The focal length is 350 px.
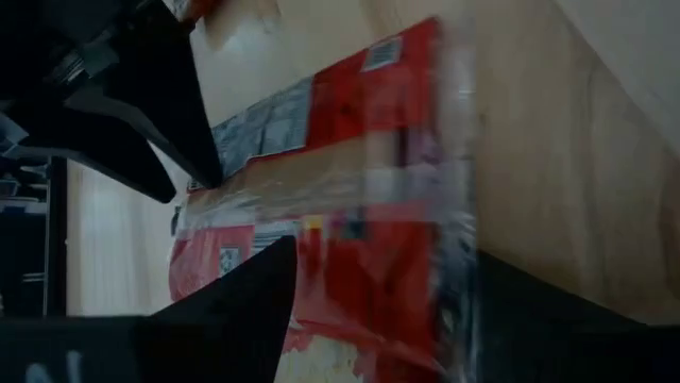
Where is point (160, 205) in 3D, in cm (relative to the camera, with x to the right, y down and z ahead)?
(-14.3, 0.8, 27.0)

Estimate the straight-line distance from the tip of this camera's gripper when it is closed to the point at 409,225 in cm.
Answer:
1.6

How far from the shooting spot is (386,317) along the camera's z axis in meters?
0.103

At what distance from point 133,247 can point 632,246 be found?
13.26 inches

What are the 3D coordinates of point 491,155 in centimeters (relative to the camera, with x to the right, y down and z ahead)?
(4.4, -1.2, 10.2)

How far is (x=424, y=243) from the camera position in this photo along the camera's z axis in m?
0.100

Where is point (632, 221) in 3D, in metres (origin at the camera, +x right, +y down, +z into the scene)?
(0.067, 0.006, 0.078)

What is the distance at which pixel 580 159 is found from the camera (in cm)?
8.6

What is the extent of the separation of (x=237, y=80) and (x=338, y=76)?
100mm

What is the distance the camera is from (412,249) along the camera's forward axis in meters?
0.101

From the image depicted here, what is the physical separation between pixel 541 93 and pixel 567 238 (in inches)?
1.57

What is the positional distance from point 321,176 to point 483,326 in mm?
75

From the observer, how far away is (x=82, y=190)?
18.06 inches

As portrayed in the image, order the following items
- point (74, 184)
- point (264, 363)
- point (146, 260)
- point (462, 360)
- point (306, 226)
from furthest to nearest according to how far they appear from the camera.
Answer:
point (74, 184) → point (146, 260) → point (306, 226) → point (462, 360) → point (264, 363)

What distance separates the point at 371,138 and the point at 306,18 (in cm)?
9.1

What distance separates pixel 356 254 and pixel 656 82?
3.45 inches

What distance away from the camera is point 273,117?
0.532 ft

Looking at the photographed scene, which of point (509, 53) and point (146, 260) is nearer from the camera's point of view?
point (509, 53)

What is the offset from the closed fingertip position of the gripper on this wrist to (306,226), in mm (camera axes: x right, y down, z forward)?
(-23, -8, 17)

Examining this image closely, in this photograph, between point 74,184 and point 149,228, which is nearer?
point 149,228

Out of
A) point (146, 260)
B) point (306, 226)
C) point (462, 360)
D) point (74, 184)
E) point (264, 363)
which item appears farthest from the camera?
point (74, 184)

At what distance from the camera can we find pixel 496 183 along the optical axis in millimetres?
100

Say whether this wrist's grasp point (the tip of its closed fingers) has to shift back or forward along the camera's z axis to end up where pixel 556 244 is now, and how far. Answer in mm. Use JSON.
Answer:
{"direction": "back", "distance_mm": 22}

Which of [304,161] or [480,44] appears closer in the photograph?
[480,44]

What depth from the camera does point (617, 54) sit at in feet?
0.275

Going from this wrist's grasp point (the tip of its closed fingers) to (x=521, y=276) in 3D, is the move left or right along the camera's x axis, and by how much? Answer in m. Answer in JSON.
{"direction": "right", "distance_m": 0.030}

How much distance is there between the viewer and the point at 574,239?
0.086 metres
